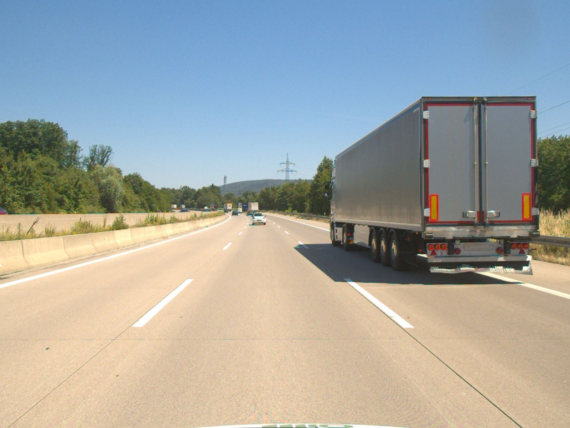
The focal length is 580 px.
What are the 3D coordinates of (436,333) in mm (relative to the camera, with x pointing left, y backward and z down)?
(-1903, -7259, 1427)

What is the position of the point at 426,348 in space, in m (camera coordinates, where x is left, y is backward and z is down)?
(-1.57, -6.44, 1.42)

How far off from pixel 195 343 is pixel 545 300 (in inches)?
251

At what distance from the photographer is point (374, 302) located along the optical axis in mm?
9604

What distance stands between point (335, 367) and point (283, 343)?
1157mm

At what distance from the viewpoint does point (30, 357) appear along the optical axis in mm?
5977

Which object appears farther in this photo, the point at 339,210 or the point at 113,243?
the point at 113,243

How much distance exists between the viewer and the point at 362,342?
6.75 meters

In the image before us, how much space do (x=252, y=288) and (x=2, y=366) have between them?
6.23 meters

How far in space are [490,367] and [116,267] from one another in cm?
1284

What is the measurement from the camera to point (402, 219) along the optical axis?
1460 centimetres

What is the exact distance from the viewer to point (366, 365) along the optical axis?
5.60 metres

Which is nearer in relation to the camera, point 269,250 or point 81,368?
point 81,368

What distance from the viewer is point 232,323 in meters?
7.90

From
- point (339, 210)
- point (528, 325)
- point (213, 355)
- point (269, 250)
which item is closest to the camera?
point (213, 355)

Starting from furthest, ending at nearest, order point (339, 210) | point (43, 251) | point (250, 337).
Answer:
point (339, 210), point (43, 251), point (250, 337)

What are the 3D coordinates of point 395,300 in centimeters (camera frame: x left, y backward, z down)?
(-189, -985, 141)

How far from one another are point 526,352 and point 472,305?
10.6ft

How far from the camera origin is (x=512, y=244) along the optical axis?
11887mm

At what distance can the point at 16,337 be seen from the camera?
7.02 metres

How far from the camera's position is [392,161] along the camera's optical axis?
15749mm

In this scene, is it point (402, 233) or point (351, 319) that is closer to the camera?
point (351, 319)

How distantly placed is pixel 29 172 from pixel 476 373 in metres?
80.3
